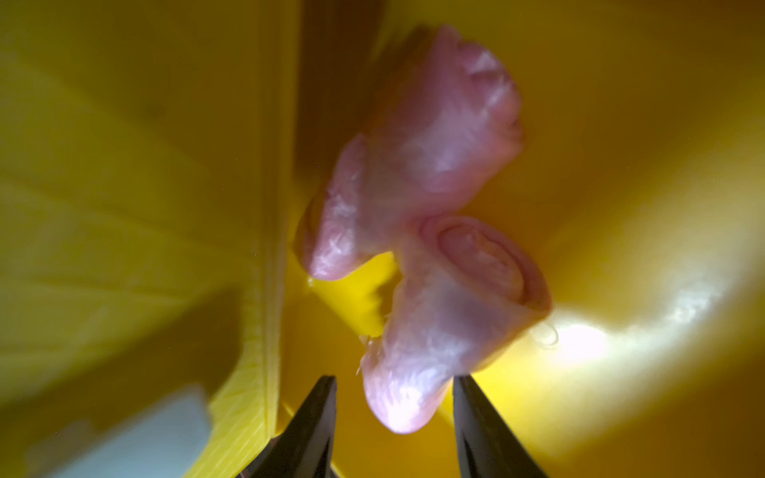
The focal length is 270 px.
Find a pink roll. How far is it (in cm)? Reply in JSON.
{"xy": [471, 294], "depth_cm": 7.4}
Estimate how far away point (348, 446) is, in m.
0.13
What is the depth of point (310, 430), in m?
0.07
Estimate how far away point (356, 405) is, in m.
0.14
